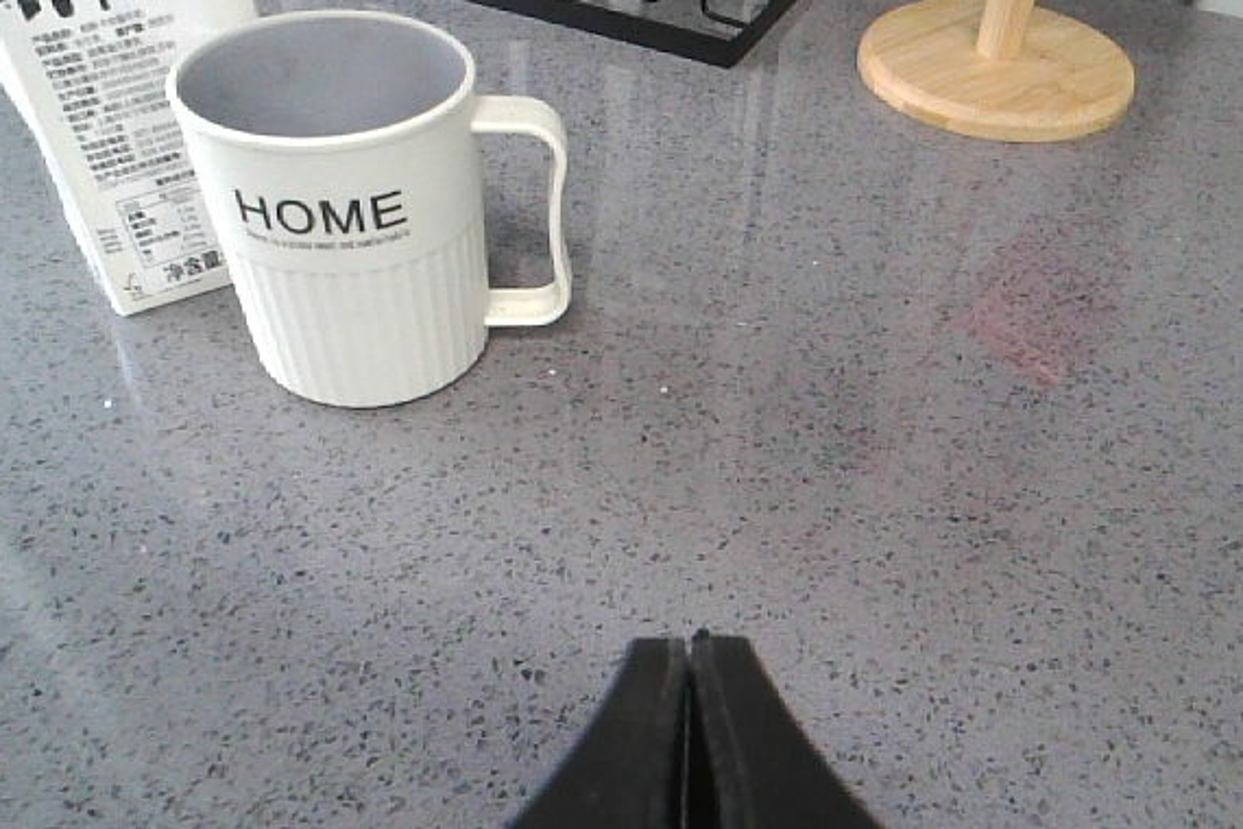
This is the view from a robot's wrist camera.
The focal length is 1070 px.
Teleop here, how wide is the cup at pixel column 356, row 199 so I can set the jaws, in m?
about 0.104 metres
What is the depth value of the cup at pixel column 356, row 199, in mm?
about 293 millimetres
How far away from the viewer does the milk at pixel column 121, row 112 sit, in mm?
about 325 millimetres
